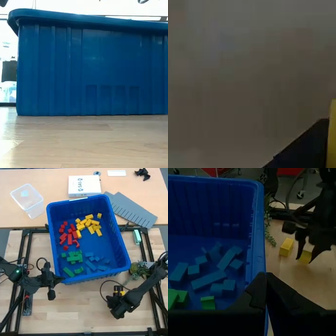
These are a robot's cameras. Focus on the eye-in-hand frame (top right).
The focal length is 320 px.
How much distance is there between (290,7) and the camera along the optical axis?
0.384ft

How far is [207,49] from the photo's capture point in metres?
0.12

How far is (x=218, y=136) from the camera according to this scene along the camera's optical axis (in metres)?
0.12

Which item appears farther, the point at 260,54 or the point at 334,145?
the point at 260,54

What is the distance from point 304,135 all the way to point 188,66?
0.05m

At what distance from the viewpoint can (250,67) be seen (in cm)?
12.1

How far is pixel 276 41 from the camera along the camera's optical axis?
0.12 metres

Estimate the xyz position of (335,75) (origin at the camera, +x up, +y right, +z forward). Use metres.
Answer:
(0.003, 0.031, 0.116)

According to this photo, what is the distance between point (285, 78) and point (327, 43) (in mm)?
20

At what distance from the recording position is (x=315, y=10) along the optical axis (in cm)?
11.5

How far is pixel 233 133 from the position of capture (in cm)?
12.4

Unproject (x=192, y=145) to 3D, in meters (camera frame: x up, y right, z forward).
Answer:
(-0.023, -0.020, 0.127)

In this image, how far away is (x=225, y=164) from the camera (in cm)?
12.6

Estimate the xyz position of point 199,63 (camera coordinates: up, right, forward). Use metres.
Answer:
(0.007, -0.018, 0.124)

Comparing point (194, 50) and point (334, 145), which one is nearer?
point (334, 145)

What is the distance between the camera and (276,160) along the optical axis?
0.252 ft

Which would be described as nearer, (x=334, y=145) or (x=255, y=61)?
(x=334, y=145)

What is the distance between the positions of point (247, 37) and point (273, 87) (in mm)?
20

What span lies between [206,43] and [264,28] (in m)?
0.02

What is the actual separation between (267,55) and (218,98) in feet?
0.08
